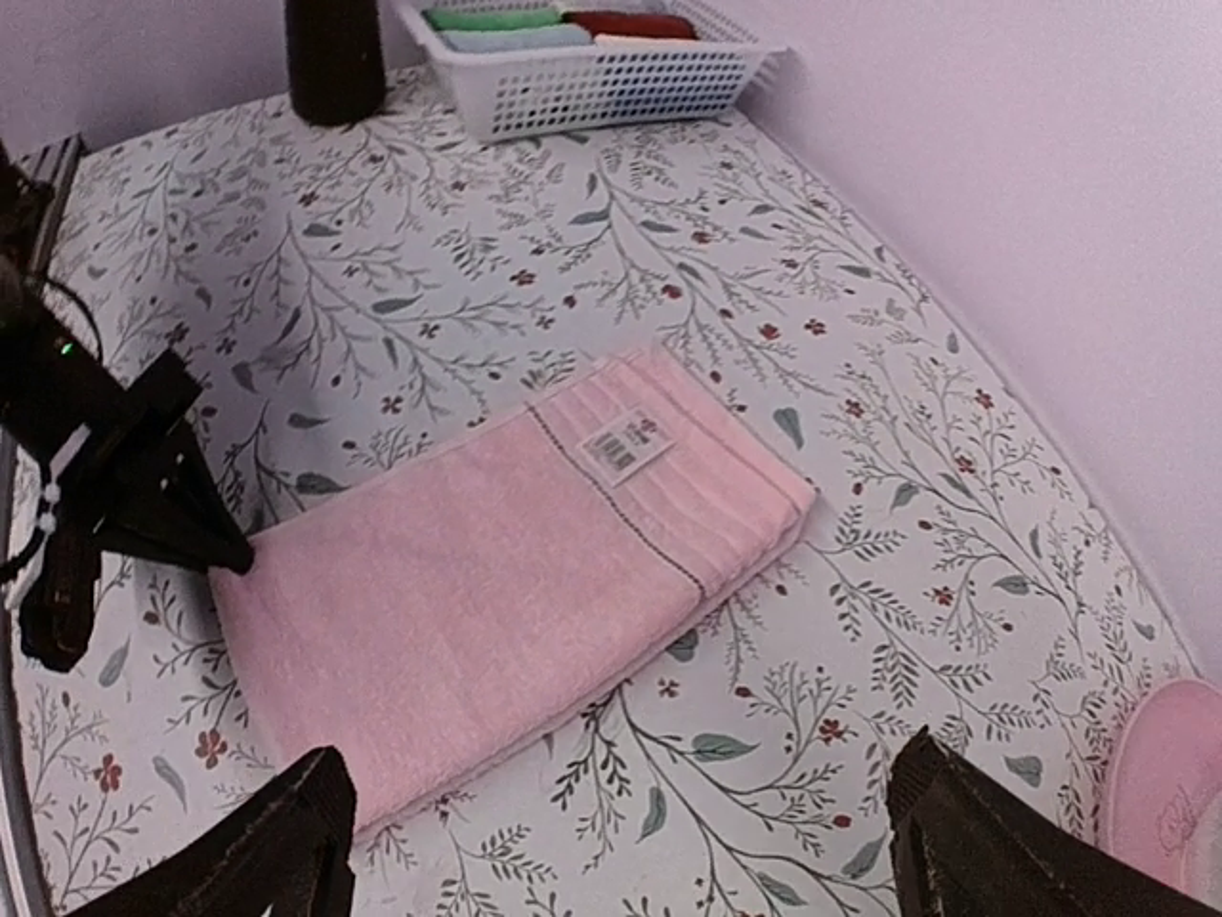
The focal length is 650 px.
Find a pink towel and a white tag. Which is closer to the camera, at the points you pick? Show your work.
Pink towel: pixel (430, 619), depth ≈ 28.9 cm
White tag: pixel (634, 438), depth ≈ 37.2 cm
Comparison: 28.9 < 37.2
Closer to the camera: pink towel
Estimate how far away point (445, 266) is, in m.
0.44
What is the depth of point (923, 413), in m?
0.42
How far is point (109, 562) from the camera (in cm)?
28.3
